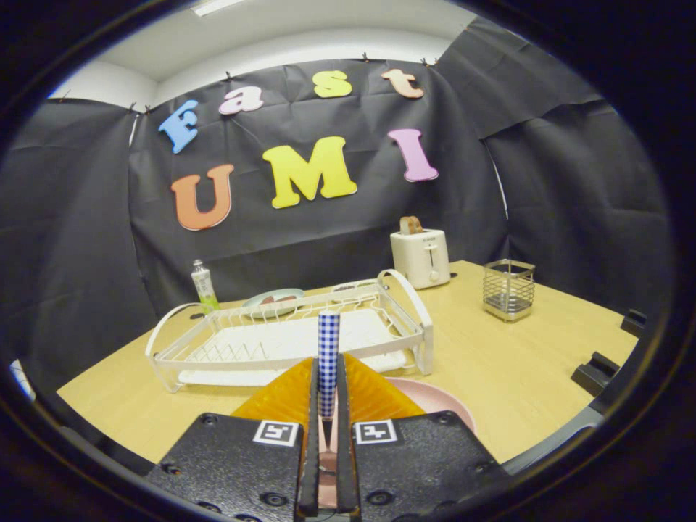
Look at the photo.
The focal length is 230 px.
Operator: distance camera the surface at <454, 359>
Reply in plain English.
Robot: 10.9 inches or so.
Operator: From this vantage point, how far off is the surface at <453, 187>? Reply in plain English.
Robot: Estimated at 36.8 inches.
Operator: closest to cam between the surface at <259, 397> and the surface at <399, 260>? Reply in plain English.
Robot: Looks like the surface at <259, 397>.
